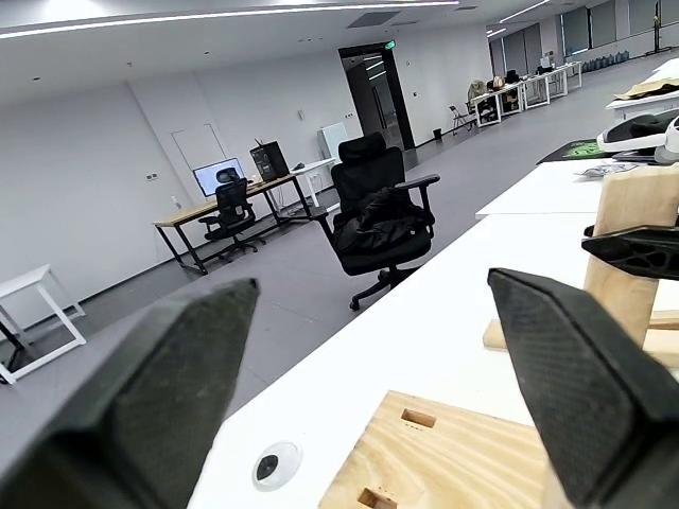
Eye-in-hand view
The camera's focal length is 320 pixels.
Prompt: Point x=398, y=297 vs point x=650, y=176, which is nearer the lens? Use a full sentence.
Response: In this photo, of point x=398, y=297 and point x=650, y=176, the one closer to the camera is point x=650, y=176.

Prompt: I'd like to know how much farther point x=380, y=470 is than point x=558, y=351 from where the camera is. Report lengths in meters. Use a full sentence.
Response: Behind point x=558, y=351, at a greater camera distance, sits point x=380, y=470, by 0.191 m.

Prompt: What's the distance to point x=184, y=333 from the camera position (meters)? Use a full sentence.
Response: The range from the camera to point x=184, y=333 is 0.063 m.

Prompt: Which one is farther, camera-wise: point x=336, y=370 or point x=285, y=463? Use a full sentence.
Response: As for point x=336, y=370 and point x=285, y=463, the farther away is point x=336, y=370.

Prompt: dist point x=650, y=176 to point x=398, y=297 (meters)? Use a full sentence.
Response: Point x=650, y=176 and point x=398, y=297 are 0.392 m apart.

